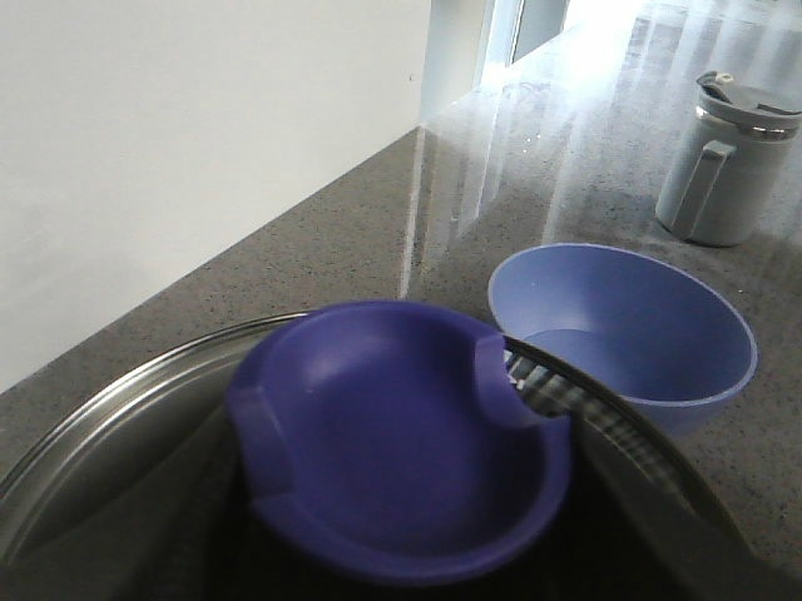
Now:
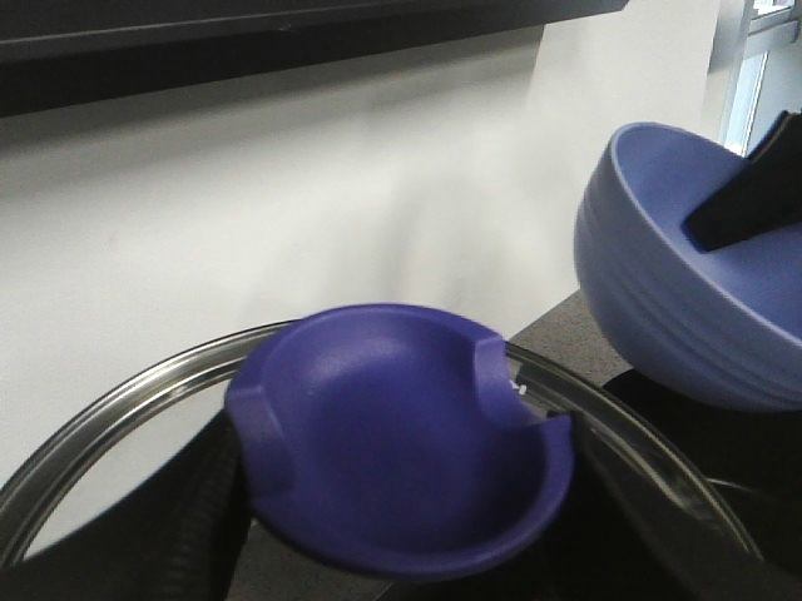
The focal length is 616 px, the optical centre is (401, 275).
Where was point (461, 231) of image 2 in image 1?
[12, 126]
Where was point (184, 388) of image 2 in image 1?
moved
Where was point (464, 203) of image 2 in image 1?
[6, 79]
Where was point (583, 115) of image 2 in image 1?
out of view
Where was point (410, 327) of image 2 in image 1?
moved
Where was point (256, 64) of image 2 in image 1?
out of view
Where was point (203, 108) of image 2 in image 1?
out of view
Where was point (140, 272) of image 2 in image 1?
out of view
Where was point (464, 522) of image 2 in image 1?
on the gripper
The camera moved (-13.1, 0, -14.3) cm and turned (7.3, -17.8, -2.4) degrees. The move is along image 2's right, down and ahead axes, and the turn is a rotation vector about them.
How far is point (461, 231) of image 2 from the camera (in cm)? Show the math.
Match in image 1: (12, 126)
Lens distortion: small
Without the rotation = (12, 126) rotated by (-7.3, 17.8, 2.4) degrees = (251, 211)
Parallax in x = 251 - 461 = -210 px
Pixels from centre = 251 - 401 = -150 px
Depth = (focal length * move right - pixels from centre * move ahead) / parallax = (616 * (-13.1) - (-150) * (-14.3)) / (-210) = (-8069.6 - 2145) / (-210) = -10214.6 / (-210) = 48.6 cm
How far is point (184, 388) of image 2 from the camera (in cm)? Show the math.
Match in image 1: it moved, so can't triangulate
Estimated depth: about 17.1 cm
